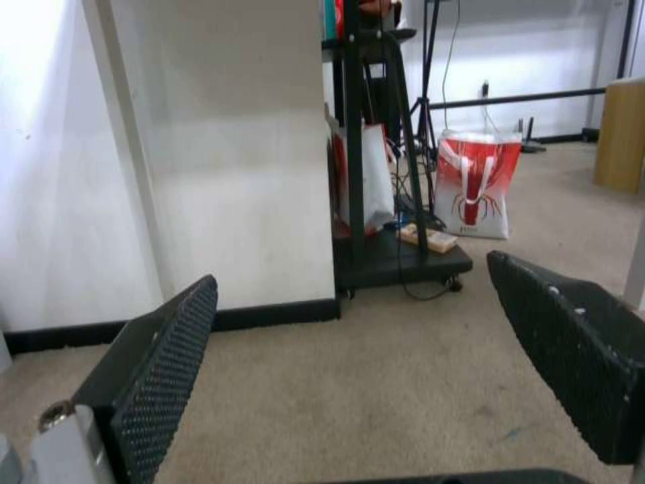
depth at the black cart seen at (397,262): 1024 mm.
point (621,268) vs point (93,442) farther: Point (621,268).
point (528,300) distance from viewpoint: 96 mm.
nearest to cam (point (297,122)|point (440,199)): Point (297,122).
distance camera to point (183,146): 803 mm.
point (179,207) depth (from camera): 842 mm.
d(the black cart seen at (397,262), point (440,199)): 471 mm.
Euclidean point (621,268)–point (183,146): 1358 mm.
